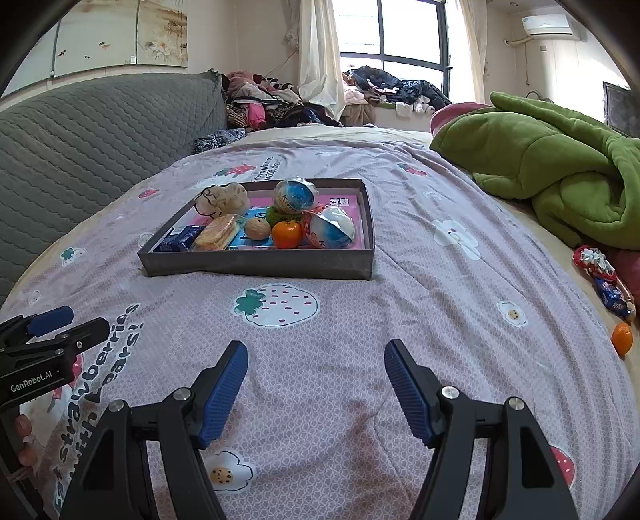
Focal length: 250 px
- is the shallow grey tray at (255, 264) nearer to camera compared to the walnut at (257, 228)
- yes
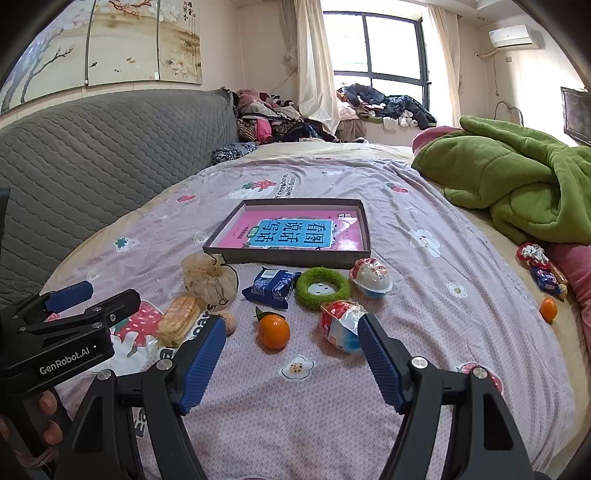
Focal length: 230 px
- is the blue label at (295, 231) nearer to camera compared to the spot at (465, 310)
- no
